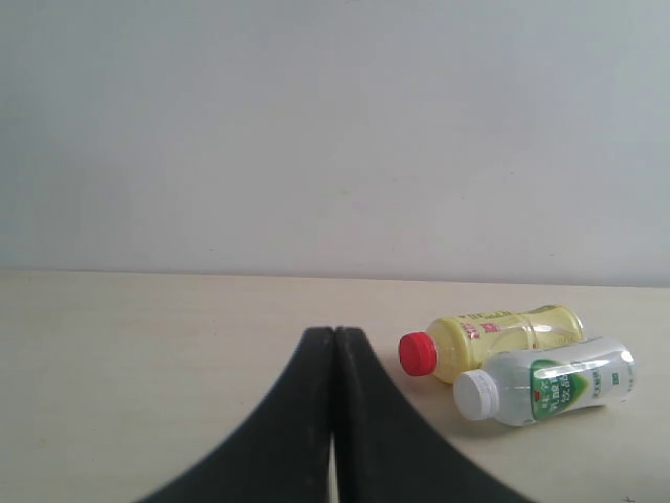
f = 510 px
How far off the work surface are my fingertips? about 23.6cm
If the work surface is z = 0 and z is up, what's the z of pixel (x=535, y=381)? about 5.5cm
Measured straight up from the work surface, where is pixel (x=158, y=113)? about 20.7cm
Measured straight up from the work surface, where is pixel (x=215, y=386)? about 0.0cm
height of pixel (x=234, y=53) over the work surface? about 28.5cm
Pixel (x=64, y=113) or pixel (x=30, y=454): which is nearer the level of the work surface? pixel (x=30, y=454)
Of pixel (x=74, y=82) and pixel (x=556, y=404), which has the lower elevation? pixel (x=556, y=404)
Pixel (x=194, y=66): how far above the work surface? about 26.6cm
